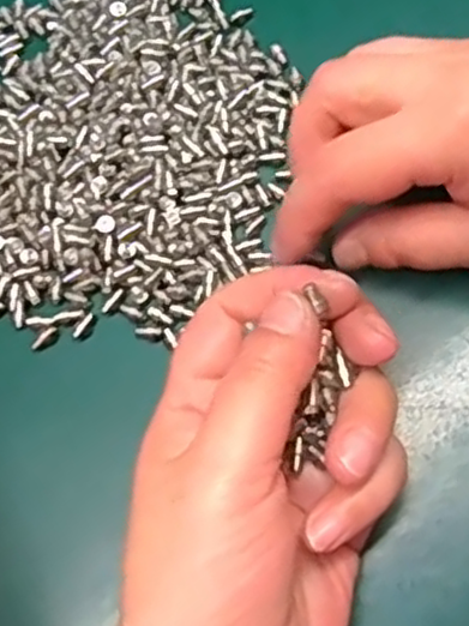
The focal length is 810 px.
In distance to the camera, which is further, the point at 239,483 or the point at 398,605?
the point at 398,605

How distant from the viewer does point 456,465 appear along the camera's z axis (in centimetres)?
26.1

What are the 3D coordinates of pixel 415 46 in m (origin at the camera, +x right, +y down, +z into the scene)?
(0.058, -0.085, 0.245)

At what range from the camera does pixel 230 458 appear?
0.670ft

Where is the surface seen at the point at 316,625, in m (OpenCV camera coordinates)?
(0.023, 0.081, 0.226)

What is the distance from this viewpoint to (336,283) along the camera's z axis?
0.223 meters

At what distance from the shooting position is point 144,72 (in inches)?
12.13

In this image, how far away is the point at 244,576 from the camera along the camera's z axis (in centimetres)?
20.3

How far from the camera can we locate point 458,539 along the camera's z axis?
255 mm

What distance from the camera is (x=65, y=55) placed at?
1.054 ft

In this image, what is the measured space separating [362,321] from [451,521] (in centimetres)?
7.6

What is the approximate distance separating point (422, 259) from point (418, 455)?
0.063m

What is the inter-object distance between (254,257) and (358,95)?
7.3 centimetres

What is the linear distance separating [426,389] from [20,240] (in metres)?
0.154

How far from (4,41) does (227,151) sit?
0.112 meters

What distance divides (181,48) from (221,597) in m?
0.203

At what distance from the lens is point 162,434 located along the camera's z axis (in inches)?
9.09

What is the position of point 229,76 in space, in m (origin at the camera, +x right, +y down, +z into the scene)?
(-0.002, -0.093, 0.309)

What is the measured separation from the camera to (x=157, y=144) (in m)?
0.301
